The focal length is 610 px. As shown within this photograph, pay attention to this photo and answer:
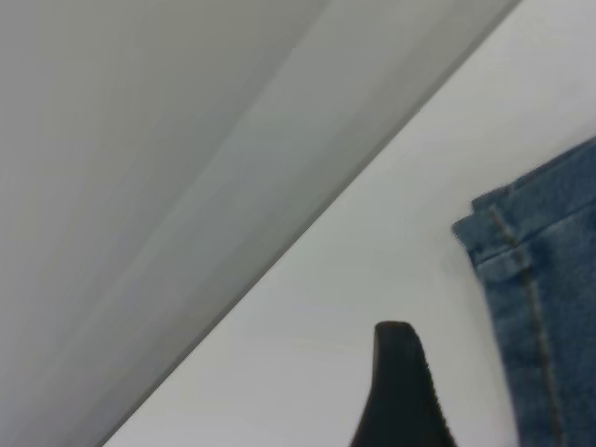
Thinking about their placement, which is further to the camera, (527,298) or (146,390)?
(146,390)

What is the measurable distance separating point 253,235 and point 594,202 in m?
0.157

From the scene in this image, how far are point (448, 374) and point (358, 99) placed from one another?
0.126 meters

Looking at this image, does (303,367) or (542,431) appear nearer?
(542,431)

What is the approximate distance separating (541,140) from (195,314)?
194 millimetres

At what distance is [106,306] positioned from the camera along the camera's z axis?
1.074ft

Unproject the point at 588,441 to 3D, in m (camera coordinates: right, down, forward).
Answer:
(0.097, 0.073, 0.205)

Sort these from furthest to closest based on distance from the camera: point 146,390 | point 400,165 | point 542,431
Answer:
point 146,390 → point 400,165 → point 542,431

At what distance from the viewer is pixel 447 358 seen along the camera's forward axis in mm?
235

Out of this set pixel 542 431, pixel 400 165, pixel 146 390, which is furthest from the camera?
pixel 146 390

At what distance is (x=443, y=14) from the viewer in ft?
0.862

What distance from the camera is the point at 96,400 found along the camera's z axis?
14.03 inches

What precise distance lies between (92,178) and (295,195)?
94 mm

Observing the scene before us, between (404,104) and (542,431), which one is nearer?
(542,431)

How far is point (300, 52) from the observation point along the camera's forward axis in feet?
0.905

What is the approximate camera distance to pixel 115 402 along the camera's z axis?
1.170 feet

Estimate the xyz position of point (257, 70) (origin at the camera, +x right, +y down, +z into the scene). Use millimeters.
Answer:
(-18, -69, 279)

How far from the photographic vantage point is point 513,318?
0.734ft

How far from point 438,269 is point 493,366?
1.64 inches

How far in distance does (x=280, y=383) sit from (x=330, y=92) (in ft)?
0.441

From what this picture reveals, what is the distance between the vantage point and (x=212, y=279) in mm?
321

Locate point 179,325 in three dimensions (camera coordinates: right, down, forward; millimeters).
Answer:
(-64, 56, 332)

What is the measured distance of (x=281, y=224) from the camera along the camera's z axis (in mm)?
305
